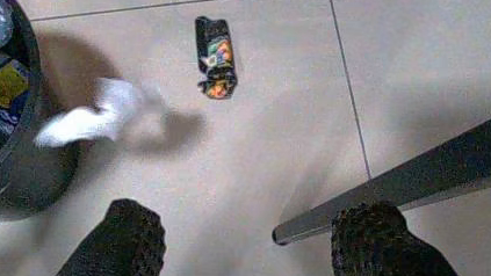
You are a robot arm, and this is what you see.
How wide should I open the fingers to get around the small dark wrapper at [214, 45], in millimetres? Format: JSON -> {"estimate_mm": 51}
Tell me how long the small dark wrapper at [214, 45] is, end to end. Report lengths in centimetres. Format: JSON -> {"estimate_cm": 11.9}
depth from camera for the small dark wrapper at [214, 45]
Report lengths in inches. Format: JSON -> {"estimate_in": 26.5}
